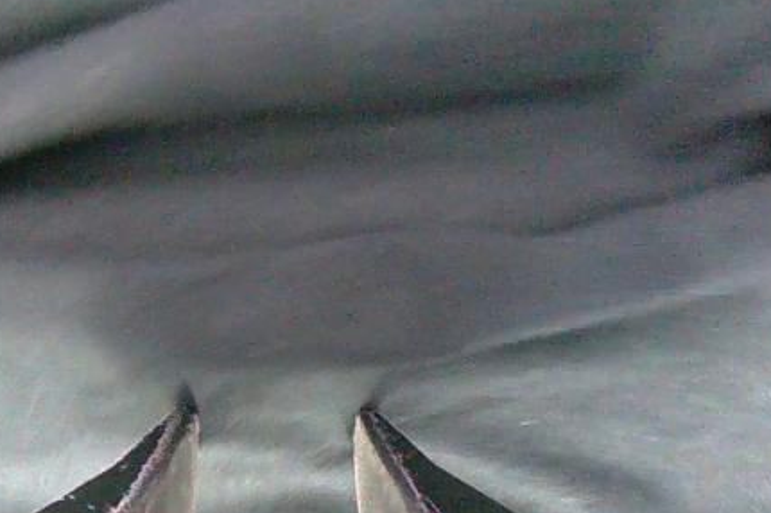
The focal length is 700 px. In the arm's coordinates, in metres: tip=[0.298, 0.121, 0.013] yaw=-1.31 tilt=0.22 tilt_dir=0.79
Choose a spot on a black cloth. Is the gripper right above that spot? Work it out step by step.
Black cloth: at (495, 180)
Spot straight below the gripper: (273, 427)
Offset right in the image ≈ 0.038 m
Offset up in the image ≈ 0.056 m
Image right, in the arm's axes = (cos(yaw), sin(yaw)) = (cos(-1.31), sin(-1.31)) = (0.258, -0.966)
Image up, in the arm's axes = (-sin(yaw), cos(yaw)) = (0.966, 0.258)
Move = offset right × image right + offset up × image up = 0.038 × (0.258, -0.966) + 0.056 × (0.966, 0.258) = (0.064, -0.022) m
Goal = tip + move = (0.298, 0.121) + (0.064, -0.022) = (0.362, 0.099) m
Distance to move = √(0.064² + (-0.022)²) = 0.068 m
Lined up (within 0.02 m)? 0.068 ≥ 0.02, so no
